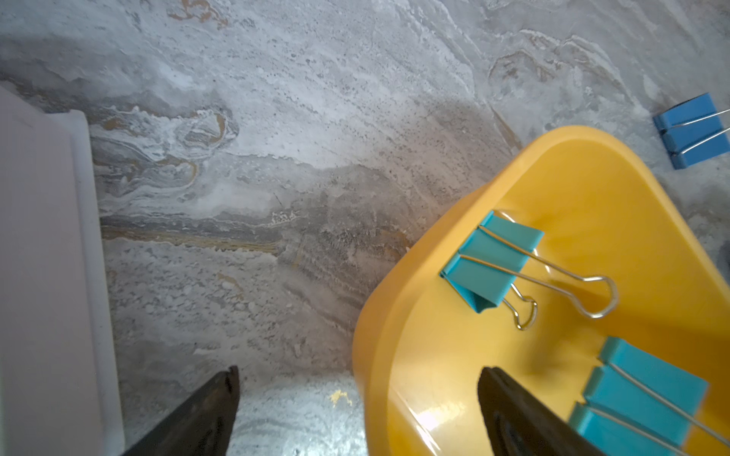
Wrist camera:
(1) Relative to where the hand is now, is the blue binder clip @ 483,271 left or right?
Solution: right
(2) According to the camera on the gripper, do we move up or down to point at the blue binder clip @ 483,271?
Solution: up
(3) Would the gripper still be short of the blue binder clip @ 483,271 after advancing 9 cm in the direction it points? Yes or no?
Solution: no
